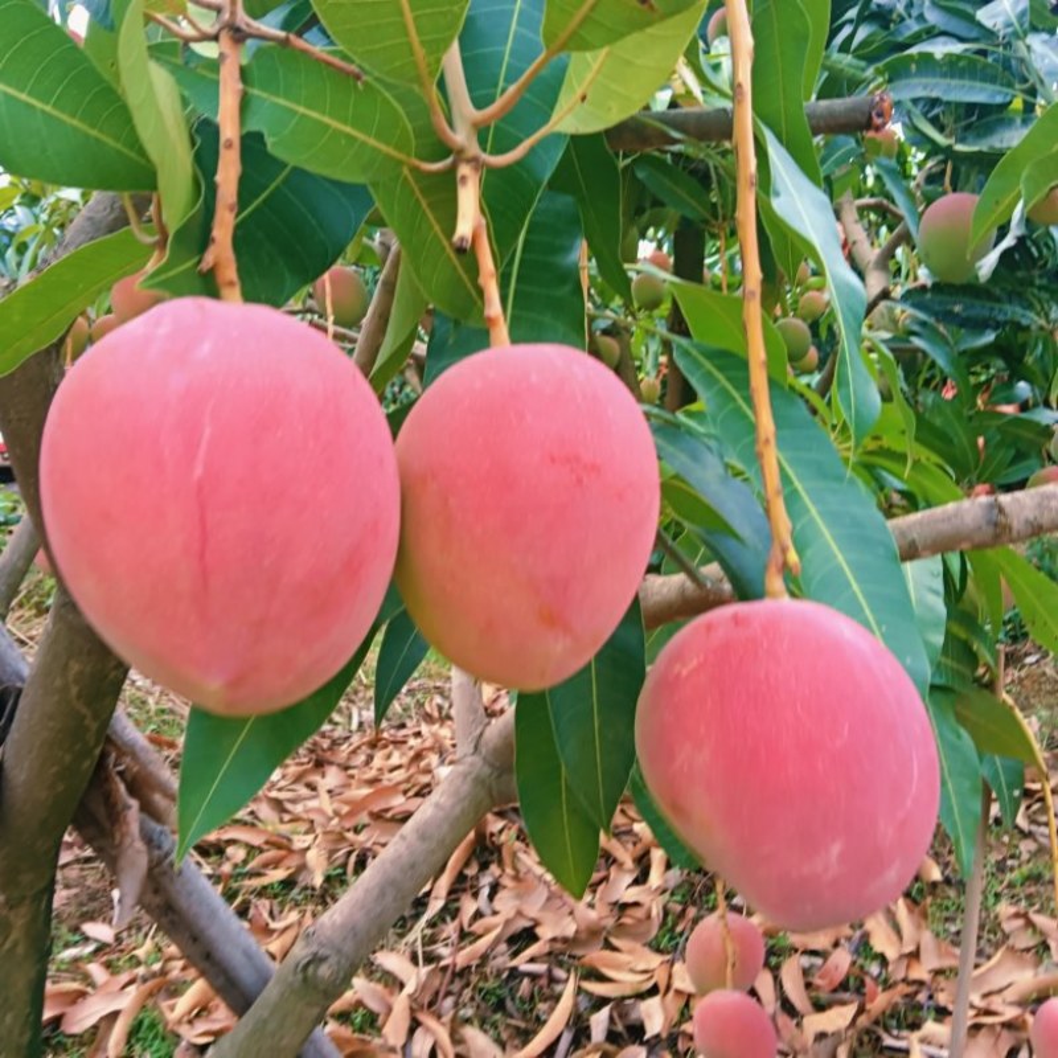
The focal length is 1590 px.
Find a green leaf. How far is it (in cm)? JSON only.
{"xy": [817, 507], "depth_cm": 66.9}
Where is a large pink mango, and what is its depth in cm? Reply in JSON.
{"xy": [224, 500], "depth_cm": 45.8}
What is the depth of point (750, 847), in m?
0.518
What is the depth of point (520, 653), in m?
0.511
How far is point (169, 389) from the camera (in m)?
0.467
